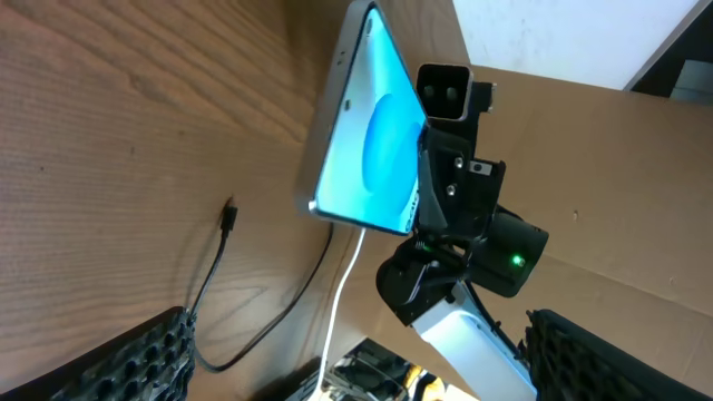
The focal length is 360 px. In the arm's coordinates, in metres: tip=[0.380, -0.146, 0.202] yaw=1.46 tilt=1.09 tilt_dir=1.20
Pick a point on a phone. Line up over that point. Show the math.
Phone: at (362, 145)
Going straight down, the gripper lands: left of the image
Offset right in the image ≈ 0.054 m
Offset up in the image ≈ 0.020 m
Image right, in the arm's axes = (cos(yaw), sin(yaw)) = (cos(1.46), sin(1.46)) = (0.111, 0.994)
Image up, in the arm's axes = (-sin(yaw), cos(yaw)) = (-0.994, 0.111)
Move = offset right × image right + offset up × image up = 0.054 × (0.111, 0.994) + 0.020 × (-0.994, 0.111) = (-0.014, 0.056) m
New position = tip + move = (0.380, -0.146) + (-0.014, 0.056) = (0.366, -0.090) m
Distance to move = √((-0.014)² + 0.056²) = 0.058 m
Lined up to begin with (within 0.02 m)? 0.058 ≥ 0.02, so no
